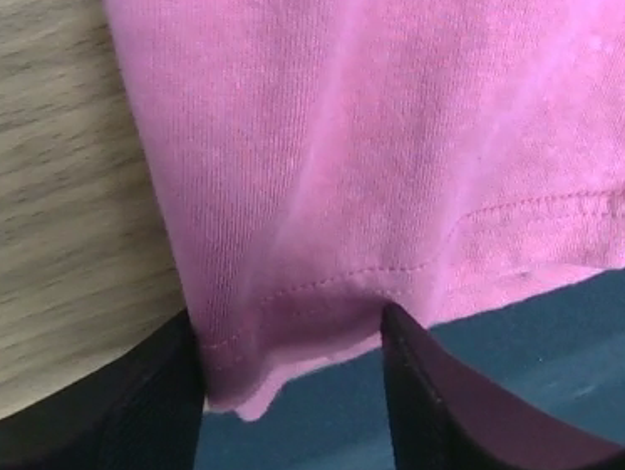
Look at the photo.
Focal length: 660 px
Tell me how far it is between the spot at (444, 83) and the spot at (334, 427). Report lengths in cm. 12.1
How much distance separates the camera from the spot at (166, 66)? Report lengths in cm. 10.9
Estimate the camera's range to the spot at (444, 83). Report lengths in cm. 13.1
